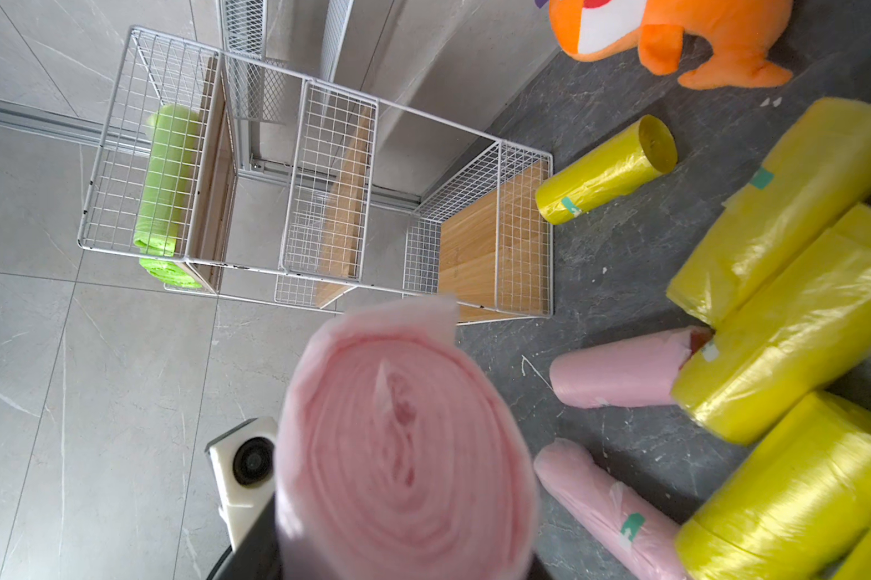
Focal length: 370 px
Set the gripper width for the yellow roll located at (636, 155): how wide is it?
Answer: 4.9 cm
